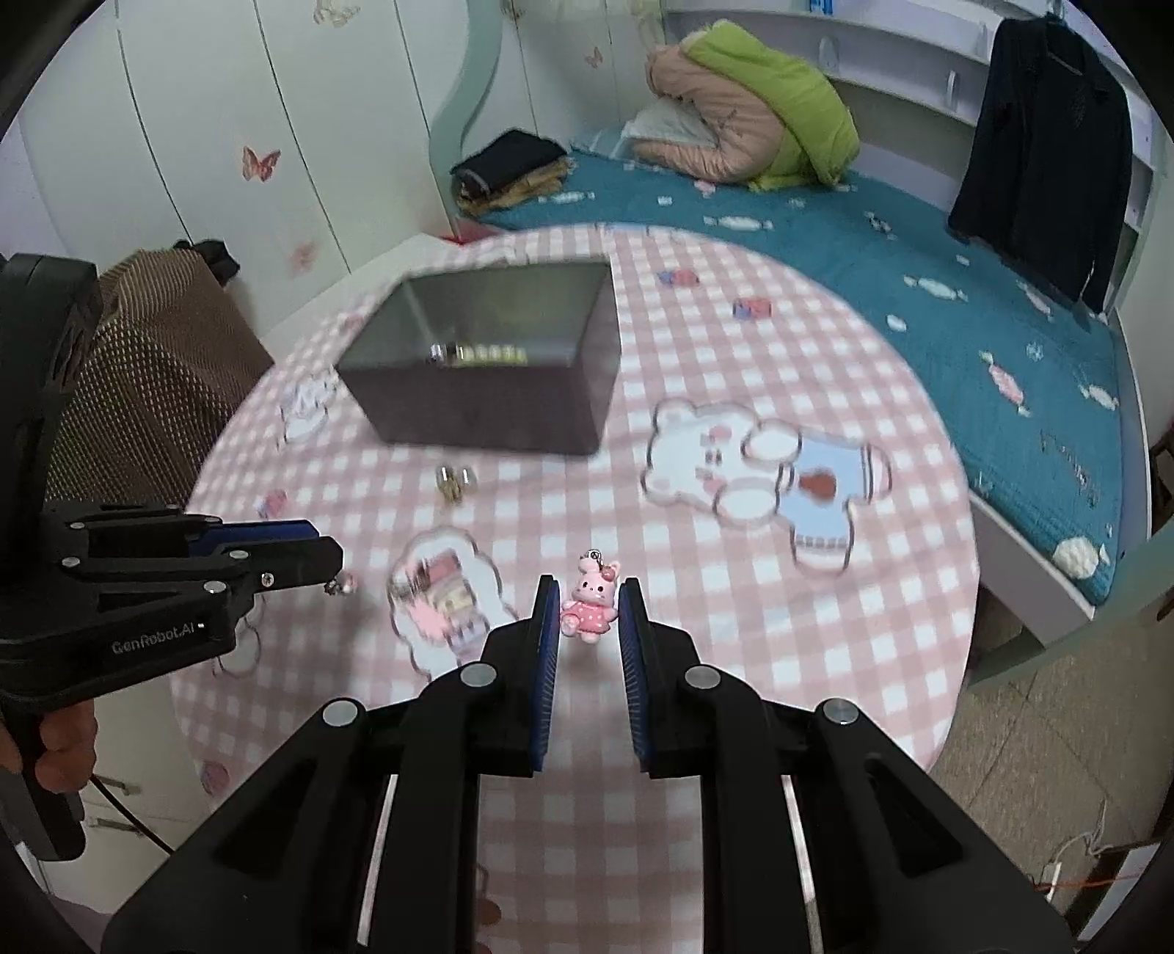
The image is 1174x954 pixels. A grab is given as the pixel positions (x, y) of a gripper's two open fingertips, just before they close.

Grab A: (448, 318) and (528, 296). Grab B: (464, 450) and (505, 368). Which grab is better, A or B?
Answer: B

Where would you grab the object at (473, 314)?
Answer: [[558, 349], [643, 359]]

